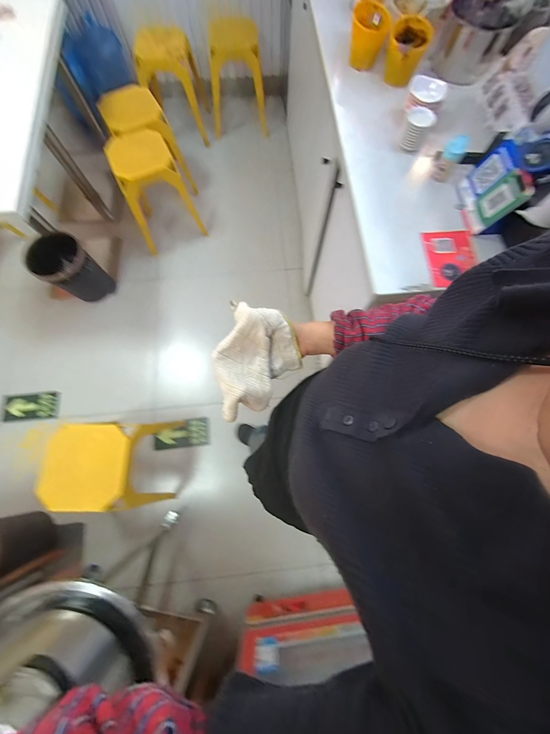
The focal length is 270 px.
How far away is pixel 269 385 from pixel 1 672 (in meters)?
0.843

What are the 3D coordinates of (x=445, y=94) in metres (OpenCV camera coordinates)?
(0.490, -0.783, 0.764)

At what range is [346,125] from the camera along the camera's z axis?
78.9cm

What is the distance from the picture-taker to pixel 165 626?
102.1 cm

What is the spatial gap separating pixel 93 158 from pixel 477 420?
2.629m

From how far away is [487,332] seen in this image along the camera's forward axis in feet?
0.572

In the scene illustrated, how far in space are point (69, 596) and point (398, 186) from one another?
146.9 centimetres

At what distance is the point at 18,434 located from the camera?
1393mm

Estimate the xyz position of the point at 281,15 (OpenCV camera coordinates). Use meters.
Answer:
(0.040, -2.187, 1.654)

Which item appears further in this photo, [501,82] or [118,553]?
[118,553]

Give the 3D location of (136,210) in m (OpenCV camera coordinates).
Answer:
(-0.725, -0.818, 1.394)

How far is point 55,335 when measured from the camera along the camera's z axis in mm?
1539

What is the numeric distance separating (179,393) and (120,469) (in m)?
0.672

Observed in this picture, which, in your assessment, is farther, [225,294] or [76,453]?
[225,294]

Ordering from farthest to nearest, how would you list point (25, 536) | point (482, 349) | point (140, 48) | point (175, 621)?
point (140, 48) → point (25, 536) → point (175, 621) → point (482, 349)

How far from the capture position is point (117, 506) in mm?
998

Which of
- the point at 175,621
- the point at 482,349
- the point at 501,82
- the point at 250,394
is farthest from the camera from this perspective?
the point at 175,621

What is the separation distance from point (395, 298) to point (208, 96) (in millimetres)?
2224

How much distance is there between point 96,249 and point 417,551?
2.543 metres

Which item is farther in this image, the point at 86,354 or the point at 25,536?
the point at 86,354

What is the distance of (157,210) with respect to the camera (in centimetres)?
142.9

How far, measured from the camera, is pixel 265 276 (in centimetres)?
170.2

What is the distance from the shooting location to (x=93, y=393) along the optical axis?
1.486m
